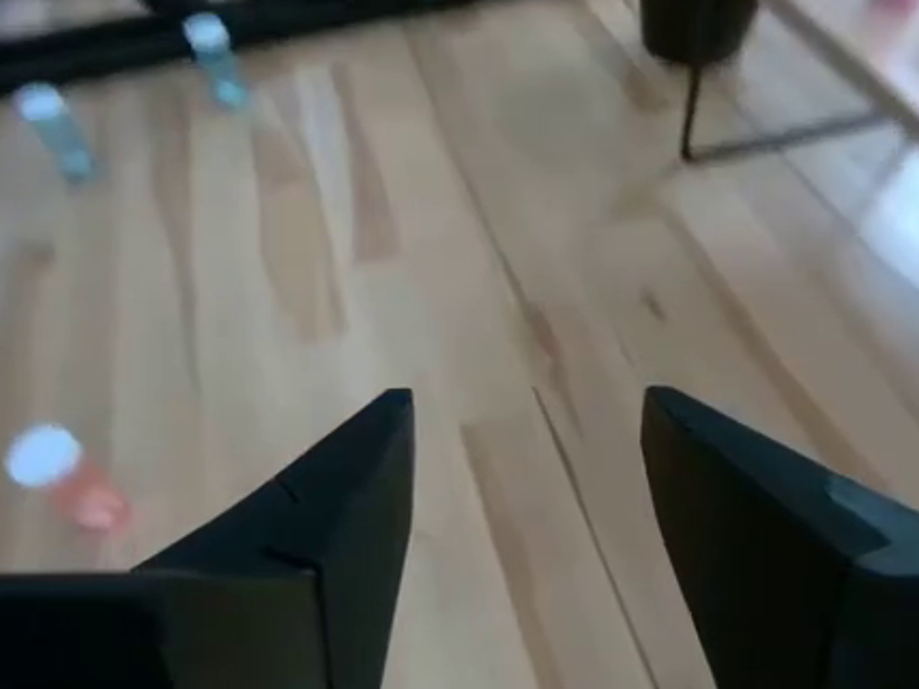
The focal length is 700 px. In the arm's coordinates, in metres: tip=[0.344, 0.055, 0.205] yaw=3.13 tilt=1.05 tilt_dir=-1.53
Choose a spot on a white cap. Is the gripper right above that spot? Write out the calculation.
White cap: pixel (46, 449)
Spot straight below the gripper: below the picture
Offset right in the picture: about -0.210 m
Offset up in the picture: about 0.084 m
Picture right, in the arm's axes = (cos(yaw), sin(yaw)) = (cos(3.13), sin(3.13)) = (-1.000, 0.012)
Picture up, in the arm's axes = (-sin(yaw), cos(yaw)) = (-0.012, -1.000)
Move = offset right * picture right + offset up * picture up = -0.210 * (-1.000, 0.012) + 0.084 * (-0.012, -1.000) = (0.209, -0.087) m
Goal = tip + move = (0.344, 0.055) + (0.209, -0.087) = (0.553, -0.032) m
Length of the move = sqrt(0.209^2 + (-0.087)^2) = 0.226 m
Lined up (within 0.02 m)? 0.226 >= 0.02, so no
